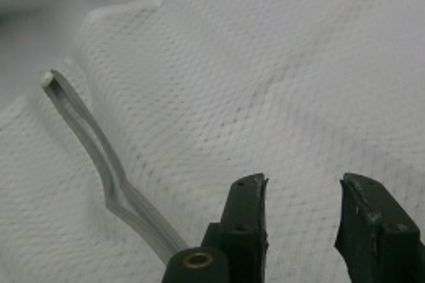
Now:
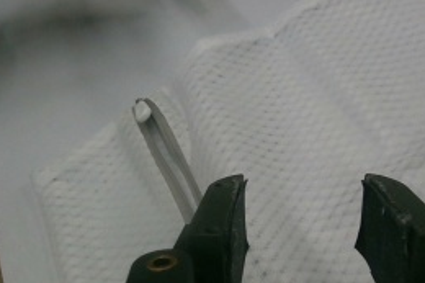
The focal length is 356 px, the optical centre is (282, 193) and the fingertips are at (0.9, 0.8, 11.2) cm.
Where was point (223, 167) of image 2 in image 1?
[129, 122]
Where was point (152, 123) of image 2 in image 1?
[57, 88]
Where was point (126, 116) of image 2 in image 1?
[34, 88]
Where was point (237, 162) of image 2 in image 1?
[144, 118]
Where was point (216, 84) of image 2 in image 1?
[113, 49]
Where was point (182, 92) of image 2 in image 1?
[82, 58]
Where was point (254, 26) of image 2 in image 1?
[145, 1]
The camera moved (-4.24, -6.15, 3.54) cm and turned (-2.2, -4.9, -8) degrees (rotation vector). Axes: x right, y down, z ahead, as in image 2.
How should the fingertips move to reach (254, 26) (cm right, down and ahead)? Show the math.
Match in image 1: (145, 1)
Lens distortion: small
Corrected for the turn = (145, 1) rotated by (2.2, 4.9, 8) degrees = (205, -27)
Shift in y = -27 − 26 = -53 px
Pixels from centre = -27 − 193 = -220 px
Depth = (focal length × move down − pixels from centre × move ahead) / shift = (356 × (-6.15) − (-220) × 3.54) / (-53) = (-2189.4 − (-778.8)) / (-53) = -1410.6 / (-53) = 26.6 cm
Right of the camera ≈ -2.2 cm
Down from the camera ≈ -12.6 cm
Offset = (right, down, depth) − fingertips = (-2.2, -12.6, 26.6) − (0.9, 0.8, 11.2) = (-3.1, -13.4, 15.4) cm
If I closed now, would that point be between the fingertips? no
